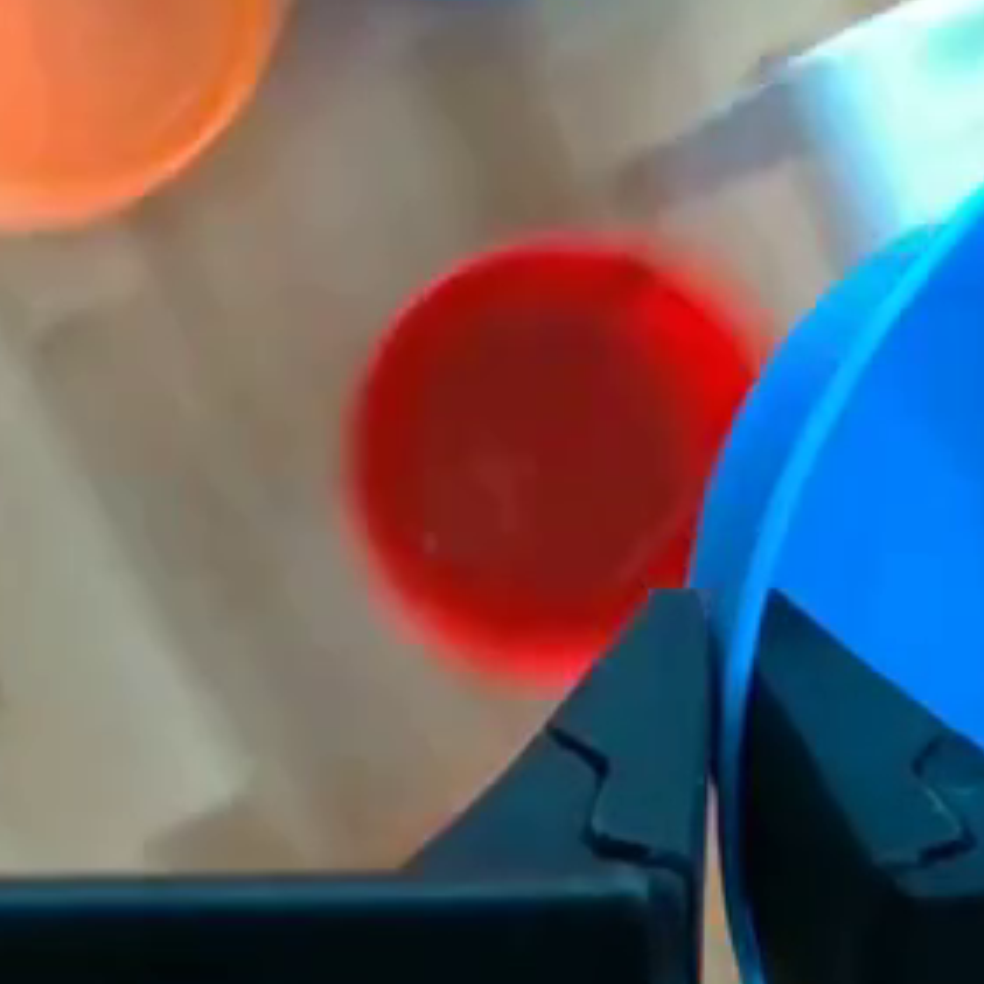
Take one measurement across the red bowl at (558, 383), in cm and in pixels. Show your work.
Physical size ≈ 12.4 cm
Edge pixels: (459, 660), (606, 244)
Size in pixels = sqrt((606 - 459)^2 + (660 - 244)^2) = 441 px
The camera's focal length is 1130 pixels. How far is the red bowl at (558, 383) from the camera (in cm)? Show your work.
Distance = focal length * physical size / size in pixels = 1130 * 12.4 / 441 = 31.8 cm
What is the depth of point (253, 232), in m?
0.32
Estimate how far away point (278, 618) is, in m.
0.33
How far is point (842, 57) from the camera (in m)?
0.19
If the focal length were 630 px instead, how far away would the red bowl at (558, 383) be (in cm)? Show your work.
Distance = focal length * physical size / size in pixels = 630 * 12.4 / 441 = 17.7 cm
